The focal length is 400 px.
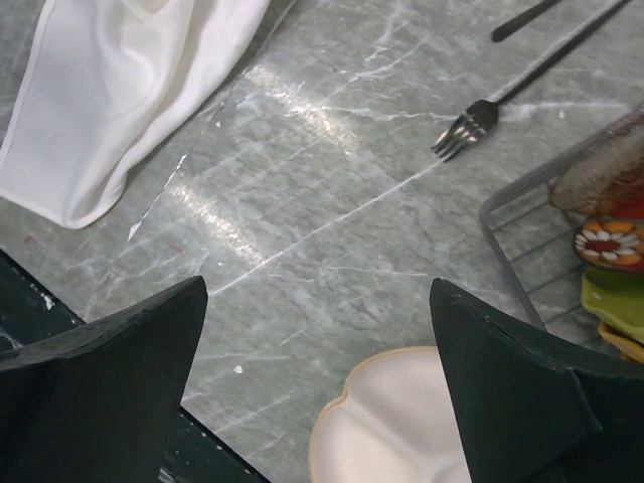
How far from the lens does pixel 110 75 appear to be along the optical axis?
1.295 ft

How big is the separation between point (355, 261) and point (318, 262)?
36 mm

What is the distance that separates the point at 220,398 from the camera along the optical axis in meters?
0.402

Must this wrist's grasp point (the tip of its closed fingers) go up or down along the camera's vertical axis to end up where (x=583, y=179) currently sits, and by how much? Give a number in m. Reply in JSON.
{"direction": "up", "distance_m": 0.060}

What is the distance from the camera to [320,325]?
0.384 meters

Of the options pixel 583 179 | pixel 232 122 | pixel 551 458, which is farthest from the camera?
pixel 232 122

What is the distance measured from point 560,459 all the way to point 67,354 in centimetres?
9.3

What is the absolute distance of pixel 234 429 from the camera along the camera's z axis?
0.402 m

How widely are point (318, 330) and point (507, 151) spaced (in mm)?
240

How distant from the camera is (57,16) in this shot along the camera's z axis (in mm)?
402

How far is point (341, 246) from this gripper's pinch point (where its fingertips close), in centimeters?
22.8

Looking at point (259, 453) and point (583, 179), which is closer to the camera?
point (583, 179)

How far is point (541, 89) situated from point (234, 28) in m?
0.279

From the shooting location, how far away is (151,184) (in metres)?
0.399

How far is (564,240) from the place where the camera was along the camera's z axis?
1.138 ft

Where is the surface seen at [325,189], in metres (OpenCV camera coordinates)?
(-0.004, -0.047, 0.375)

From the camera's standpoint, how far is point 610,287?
28.9 centimetres

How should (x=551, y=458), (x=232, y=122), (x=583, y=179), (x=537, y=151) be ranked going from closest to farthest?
(x=551, y=458), (x=583, y=179), (x=537, y=151), (x=232, y=122)

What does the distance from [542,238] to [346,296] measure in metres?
0.184

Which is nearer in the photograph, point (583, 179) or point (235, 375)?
point (583, 179)

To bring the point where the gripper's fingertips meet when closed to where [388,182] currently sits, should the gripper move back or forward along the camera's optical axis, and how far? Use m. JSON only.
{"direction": "forward", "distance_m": 0.217}

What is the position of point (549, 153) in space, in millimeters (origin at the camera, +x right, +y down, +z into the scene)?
(194, -76, 346)

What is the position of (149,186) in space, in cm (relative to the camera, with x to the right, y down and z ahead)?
(-18.3, -5.4, 40.0)

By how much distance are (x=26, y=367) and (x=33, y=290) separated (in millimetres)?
450

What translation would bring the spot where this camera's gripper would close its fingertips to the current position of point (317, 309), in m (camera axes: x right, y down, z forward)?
(-0.007, 0.049, 0.234)

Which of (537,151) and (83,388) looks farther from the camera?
(537,151)

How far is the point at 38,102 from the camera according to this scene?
0.411 meters
